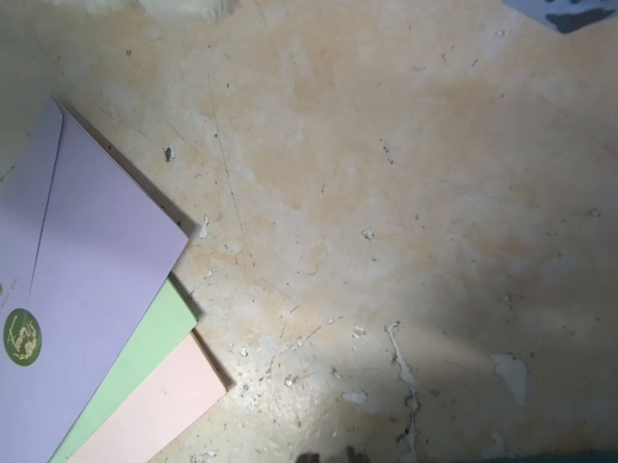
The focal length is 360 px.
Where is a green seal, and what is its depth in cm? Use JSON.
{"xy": [20, 337], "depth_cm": 20.6}
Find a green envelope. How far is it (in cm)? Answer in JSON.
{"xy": [165, 326], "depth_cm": 17.6}
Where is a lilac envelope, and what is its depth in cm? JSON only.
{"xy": [80, 246], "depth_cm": 19.0}
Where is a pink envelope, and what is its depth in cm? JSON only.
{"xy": [183, 388], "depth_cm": 17.5}
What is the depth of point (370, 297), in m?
0.150
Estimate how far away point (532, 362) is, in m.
0.136
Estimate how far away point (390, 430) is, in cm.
15.2
